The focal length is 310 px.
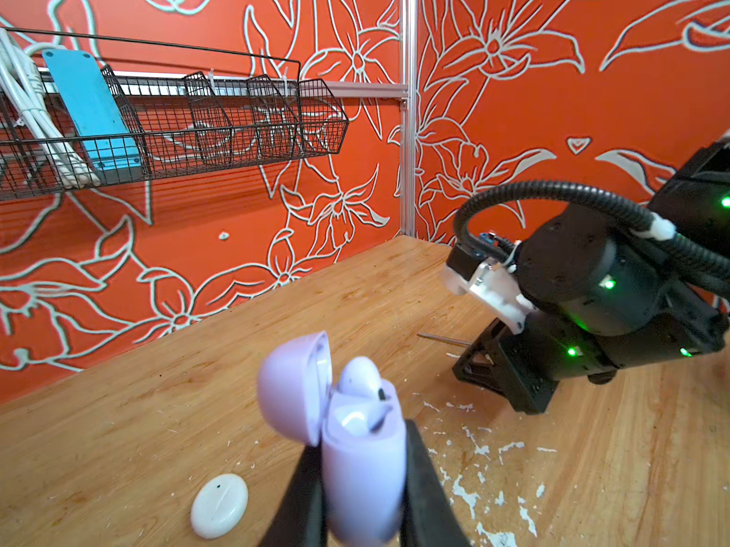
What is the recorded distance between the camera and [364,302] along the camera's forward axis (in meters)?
0.628

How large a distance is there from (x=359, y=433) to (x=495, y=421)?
36.2 cm

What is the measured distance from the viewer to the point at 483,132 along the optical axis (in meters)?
0.776

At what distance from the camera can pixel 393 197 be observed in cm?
96.6

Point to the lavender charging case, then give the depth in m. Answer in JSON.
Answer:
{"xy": [362, 488], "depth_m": 0.067}

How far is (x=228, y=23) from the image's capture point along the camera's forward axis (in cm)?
52.7

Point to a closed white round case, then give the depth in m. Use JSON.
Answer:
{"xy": [220, 506], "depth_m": 0.287}

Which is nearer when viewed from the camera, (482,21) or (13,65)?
(13,65)

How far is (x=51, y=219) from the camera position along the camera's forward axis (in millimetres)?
446

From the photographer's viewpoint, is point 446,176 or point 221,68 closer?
point 221,68

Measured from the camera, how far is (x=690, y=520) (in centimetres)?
27.6

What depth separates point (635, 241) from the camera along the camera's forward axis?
17.4 centimetres

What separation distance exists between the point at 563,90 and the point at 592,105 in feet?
0.216

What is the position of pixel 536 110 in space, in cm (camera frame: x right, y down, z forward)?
(38.3, -34.3, 68.1)

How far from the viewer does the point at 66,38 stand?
39.9cm

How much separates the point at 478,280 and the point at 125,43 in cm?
59.1

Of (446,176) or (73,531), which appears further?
(446,176)

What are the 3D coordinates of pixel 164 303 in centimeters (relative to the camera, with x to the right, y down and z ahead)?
(-38.4, 5.3, 58.2)

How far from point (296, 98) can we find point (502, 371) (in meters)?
0.612
